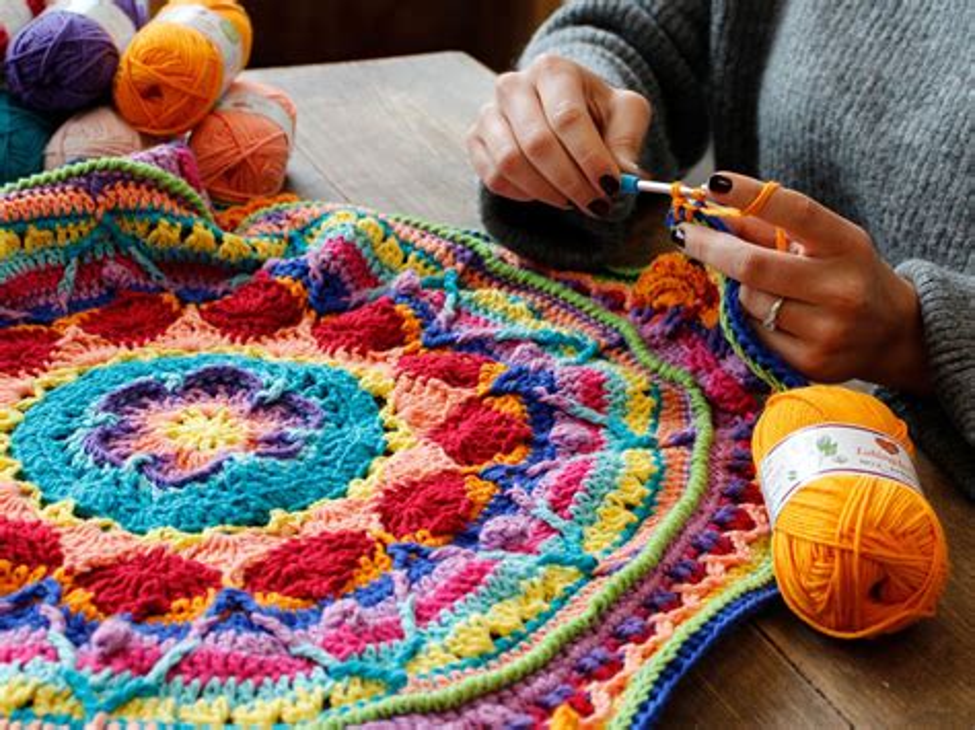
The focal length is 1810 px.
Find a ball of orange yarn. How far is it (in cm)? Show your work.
Position in the image: (848, 513)
Edge pixels: (805, 389), (889, 632)
Span in the image = √((889 − 805)² + (632 − 389)²) = 257 px
Physical span ≈ 11.0 cm
Depth = focal length × physical span / span in the image = 1810 × 11.0 / 257 = 77.5 cm
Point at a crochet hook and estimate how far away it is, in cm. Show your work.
Position in the image: (648, 186)
Edge pixels: (620, 184), (696, 192)
Span in the image = √((696 − 620)² + (192 − 184)²) = 76 px
Physical span ≈ 4.1 cm
Depth = focal length × physical span / span in the image = 1810 × 4.1 / 76 = 97.6 cm
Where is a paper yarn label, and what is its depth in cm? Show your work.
Position in the image: (832, 461)
Edge pixels: (760, 471), (906, 451)
Span in the image = √((906 − 760)² + (471 − 451)²) = 147 px
Physical span ≈ 6.5 cm
Depth = focal length × physical span / span in the image = 1810 × 6.5 / 147 = 80.0 cm
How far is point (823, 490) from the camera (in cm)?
77.4
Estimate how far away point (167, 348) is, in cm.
93.4
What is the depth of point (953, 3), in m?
1.01
